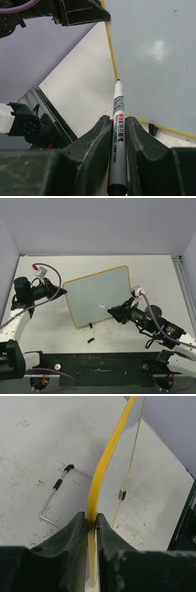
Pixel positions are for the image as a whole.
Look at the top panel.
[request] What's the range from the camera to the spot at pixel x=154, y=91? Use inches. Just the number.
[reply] 13.5
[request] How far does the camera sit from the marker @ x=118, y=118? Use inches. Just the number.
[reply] 5.1
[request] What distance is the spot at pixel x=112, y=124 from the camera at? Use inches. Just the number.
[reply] 5.1
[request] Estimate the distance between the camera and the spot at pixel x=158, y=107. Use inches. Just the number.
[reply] 14.1
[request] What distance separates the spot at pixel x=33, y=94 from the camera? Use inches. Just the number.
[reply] 29.0
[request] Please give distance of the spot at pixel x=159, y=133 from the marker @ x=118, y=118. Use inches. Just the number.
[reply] 11.4
